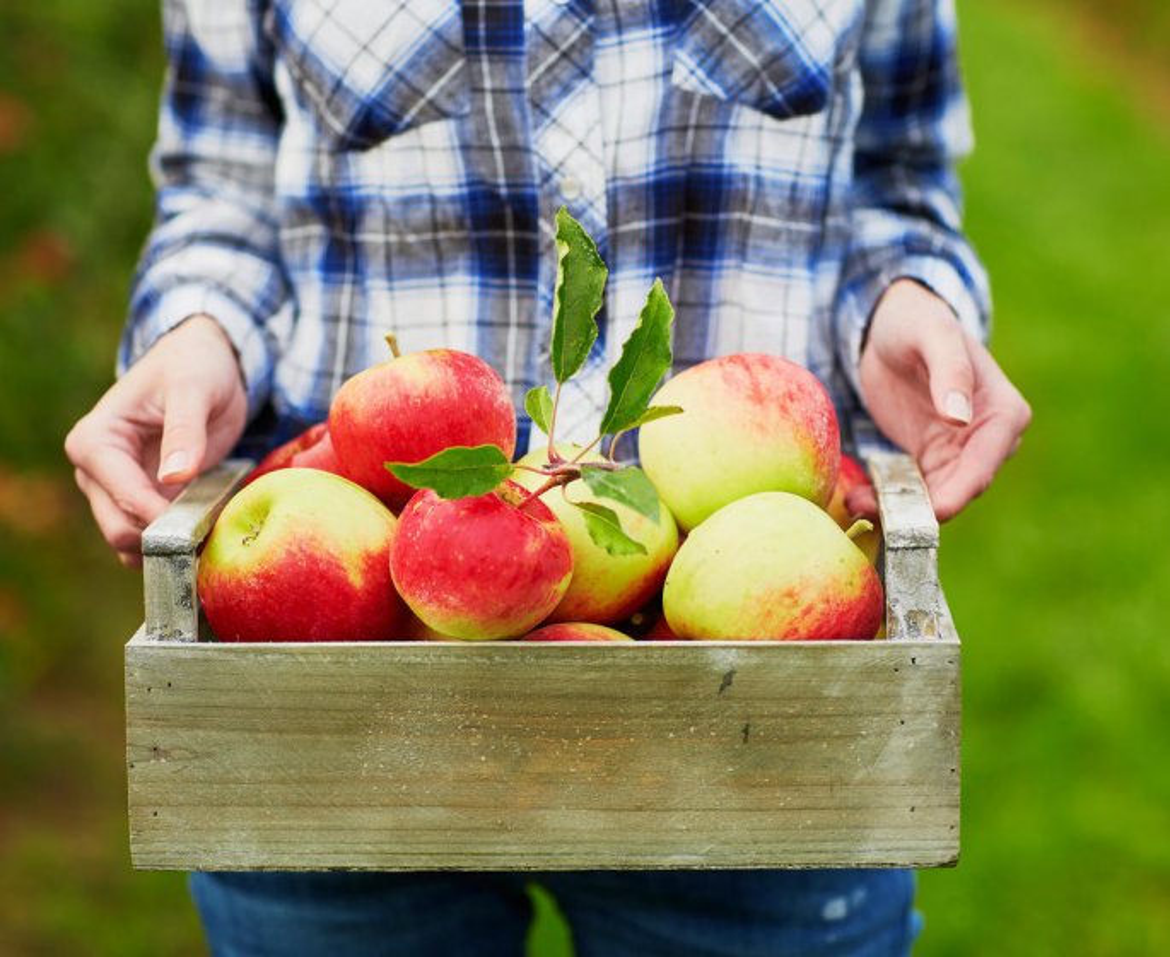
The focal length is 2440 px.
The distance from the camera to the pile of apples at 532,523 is 93.7 cm.
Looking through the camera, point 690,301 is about 114.1 cm away.
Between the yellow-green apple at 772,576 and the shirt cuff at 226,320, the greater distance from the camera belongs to the shirt cuff.
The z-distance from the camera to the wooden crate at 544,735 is 92.9 cm.
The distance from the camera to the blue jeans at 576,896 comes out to 117.2 cm.
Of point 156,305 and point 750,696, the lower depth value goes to point 750,696.
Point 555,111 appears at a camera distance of 110.1 cm.
